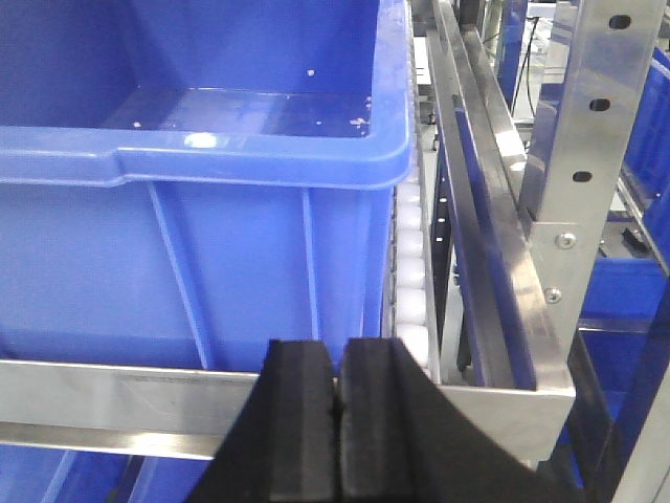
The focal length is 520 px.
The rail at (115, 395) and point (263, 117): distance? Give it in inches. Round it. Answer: roughly 15 in
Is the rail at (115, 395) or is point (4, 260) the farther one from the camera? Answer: the rail at (115, 395)
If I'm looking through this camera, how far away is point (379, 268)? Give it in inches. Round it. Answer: roughly 11 in
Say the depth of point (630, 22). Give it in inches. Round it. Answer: roughly 12 in
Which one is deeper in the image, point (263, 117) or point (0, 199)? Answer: point (263, 117)
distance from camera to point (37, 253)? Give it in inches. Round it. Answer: roughly 10 in
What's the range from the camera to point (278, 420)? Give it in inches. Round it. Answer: roughly 3 in
